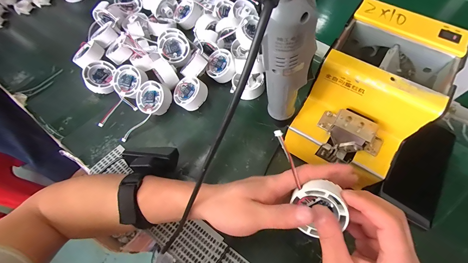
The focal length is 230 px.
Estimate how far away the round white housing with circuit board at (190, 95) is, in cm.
39.4
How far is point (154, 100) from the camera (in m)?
0.380
